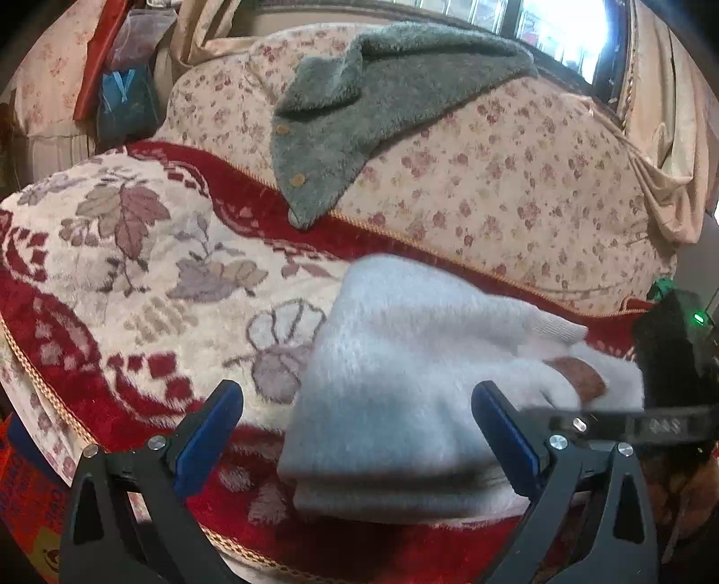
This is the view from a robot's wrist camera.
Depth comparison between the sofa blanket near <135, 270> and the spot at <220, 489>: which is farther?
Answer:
the sofa blanket near <135, 270>
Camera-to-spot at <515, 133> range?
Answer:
around 44.0 centimeters
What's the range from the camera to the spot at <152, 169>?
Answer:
around 34.0 centimeters
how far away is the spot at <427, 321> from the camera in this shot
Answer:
around 18.5 centimeters
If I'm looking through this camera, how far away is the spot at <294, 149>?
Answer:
around 46.0 centimeters
